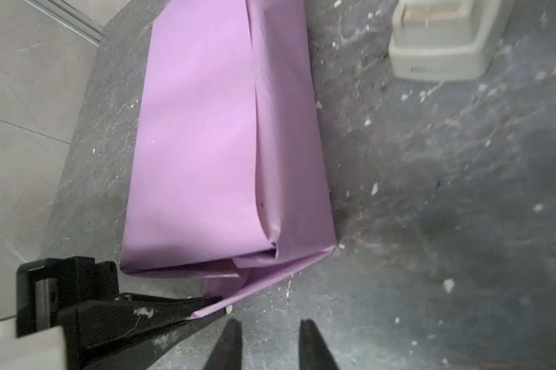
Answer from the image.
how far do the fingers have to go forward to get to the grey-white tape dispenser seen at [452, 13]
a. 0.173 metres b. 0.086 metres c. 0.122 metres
b
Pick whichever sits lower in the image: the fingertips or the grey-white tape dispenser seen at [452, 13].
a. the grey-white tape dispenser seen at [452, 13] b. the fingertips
b
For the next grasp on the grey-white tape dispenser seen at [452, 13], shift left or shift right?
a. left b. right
b
